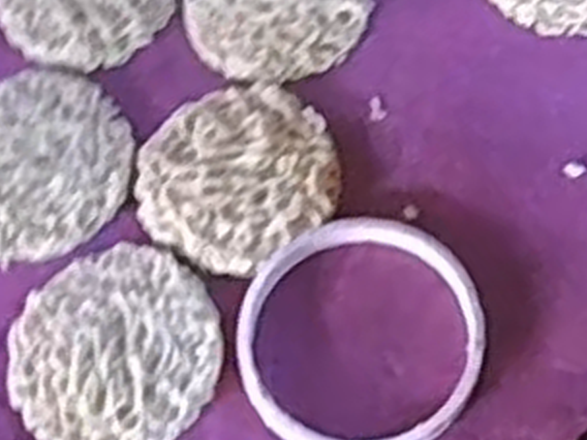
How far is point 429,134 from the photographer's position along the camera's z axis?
47.3 cm

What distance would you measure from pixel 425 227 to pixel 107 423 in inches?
5.41

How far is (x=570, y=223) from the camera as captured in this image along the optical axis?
0.453m

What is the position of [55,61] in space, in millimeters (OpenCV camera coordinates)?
(-98, -65, 490)

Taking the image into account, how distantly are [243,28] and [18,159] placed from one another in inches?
4.14

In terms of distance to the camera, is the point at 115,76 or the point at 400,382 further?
the point at 115,76

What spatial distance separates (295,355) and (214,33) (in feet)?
0.465

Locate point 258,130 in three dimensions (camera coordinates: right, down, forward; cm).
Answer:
(-1.4, -3.5, 47.1)

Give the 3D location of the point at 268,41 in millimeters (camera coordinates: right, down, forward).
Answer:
(-10, -73, 489)

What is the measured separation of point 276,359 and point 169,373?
3.8 centimetres

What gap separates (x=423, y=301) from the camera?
445 millimetres

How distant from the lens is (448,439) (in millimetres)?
418

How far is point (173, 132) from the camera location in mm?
475

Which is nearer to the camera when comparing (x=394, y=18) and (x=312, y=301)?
(x=312, y=301)

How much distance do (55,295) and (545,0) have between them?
0.227m

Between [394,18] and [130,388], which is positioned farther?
[394,18]

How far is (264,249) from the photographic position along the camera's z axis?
451 millimetres

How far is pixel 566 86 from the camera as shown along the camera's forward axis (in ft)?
1.553

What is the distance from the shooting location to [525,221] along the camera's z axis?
455 millimetres

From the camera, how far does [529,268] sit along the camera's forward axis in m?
0.446

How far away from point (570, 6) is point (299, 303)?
165 millimetres
